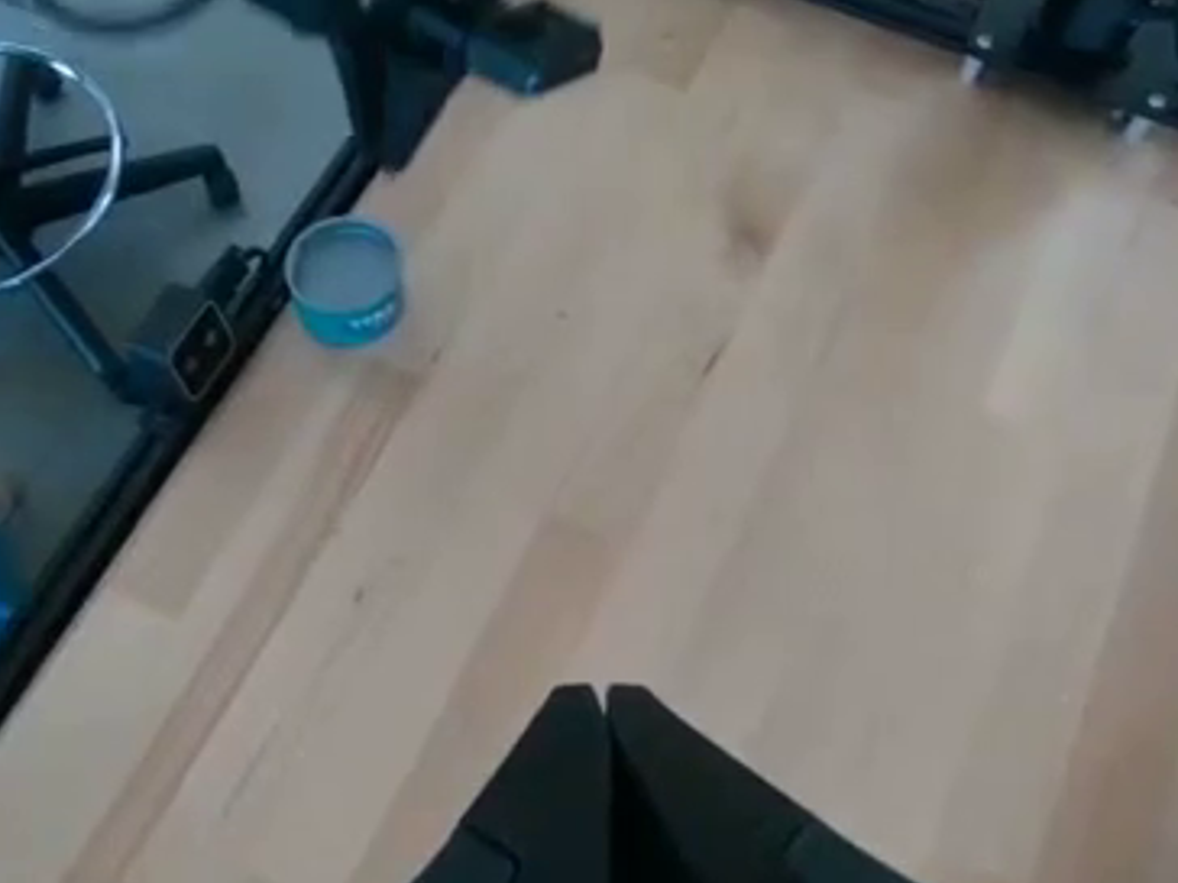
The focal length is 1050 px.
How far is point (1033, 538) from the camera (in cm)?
54.5
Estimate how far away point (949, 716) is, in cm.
51.0
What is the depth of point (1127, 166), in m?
0.64
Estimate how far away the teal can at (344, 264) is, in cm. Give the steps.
Physical span ≈ 7.3 cm
Edges: (344, 218), (344, 347)
Span in the image = 347 - 218 = 129 px
Distance = focal length * physical span / span in the image = 1050 * 7.3 / 129 = 59.4 cm
